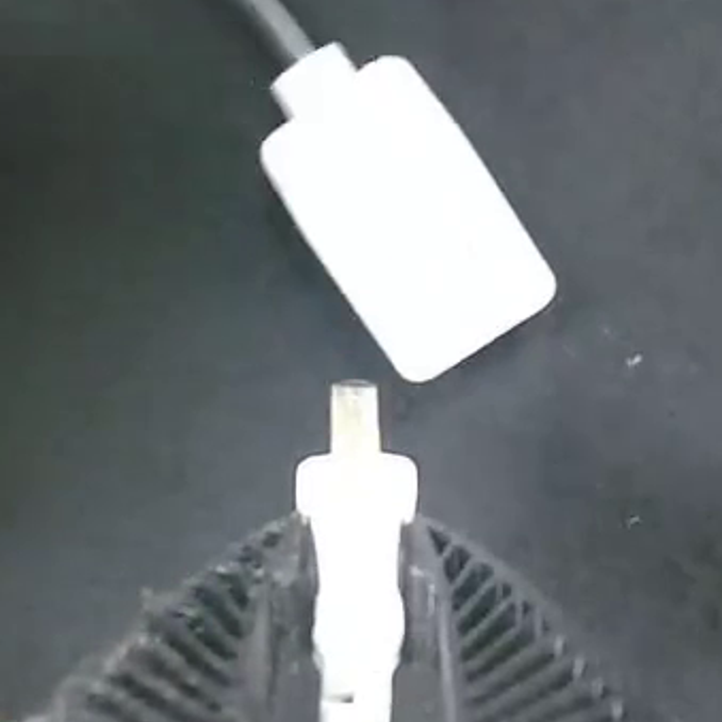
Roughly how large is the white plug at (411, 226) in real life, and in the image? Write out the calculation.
Real size ~ 6.0 cm
Edge pixels: (300, 59), (488, 341)
Size in pixels = sqrt((488 - 300)**2 + (341 - 59)**2) = 339 px
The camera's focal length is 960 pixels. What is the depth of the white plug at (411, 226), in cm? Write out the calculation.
Depth = focal length * real size / size in pixels = 960 * 6.0 / 339 = 17.0 cm
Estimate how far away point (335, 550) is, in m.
0.12
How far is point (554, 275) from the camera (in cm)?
18.5
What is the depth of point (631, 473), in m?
0.20
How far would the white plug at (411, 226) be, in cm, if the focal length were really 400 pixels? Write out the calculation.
Depth = focal length * real size / size in pixels = 400 * 6.0 / 339 = 7.1 cm
